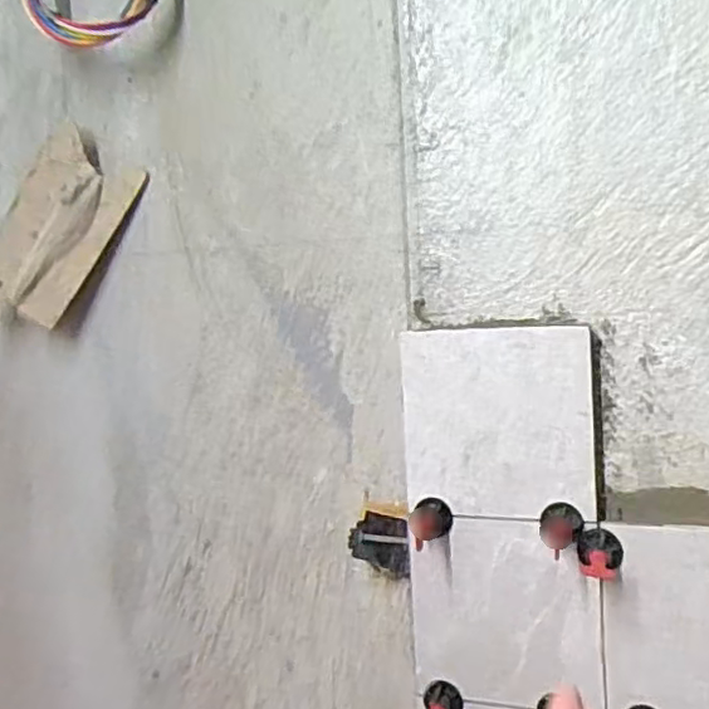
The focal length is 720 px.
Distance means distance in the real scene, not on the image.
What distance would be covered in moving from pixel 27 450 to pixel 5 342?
0.371 feet

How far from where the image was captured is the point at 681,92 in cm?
50.6

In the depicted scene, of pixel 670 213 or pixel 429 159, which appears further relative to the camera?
pixel 429 159

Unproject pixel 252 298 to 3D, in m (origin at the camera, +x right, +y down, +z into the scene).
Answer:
(-0.092, -0.051, 0.651)

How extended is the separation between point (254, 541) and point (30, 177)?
398 millimetres

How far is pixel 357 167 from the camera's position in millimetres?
601

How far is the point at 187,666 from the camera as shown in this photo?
71.1cm

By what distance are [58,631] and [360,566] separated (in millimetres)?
343

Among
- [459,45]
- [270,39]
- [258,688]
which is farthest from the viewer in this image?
[258,688]

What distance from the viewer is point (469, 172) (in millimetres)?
566

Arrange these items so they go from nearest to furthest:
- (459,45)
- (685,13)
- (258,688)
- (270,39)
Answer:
(685,13) → (459,45) → (270,39) → (258,688)

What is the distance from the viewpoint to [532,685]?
564mm

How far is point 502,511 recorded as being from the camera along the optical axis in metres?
0.562

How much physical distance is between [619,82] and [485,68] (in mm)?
103

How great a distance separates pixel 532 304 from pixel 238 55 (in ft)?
1.108

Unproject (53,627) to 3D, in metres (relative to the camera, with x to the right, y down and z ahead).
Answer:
(-0.305, 0.277, 0.765)

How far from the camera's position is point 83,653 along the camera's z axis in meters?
0.751

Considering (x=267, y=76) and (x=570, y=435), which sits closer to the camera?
(x=570, y=435)

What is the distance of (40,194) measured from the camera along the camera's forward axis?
0.674 metres

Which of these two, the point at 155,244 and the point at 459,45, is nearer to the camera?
the point at 459,45

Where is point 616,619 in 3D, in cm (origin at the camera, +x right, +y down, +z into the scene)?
(19.8, 20.0, 54.3)

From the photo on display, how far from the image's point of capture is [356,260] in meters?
0.612

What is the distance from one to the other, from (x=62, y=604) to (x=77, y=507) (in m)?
0.105
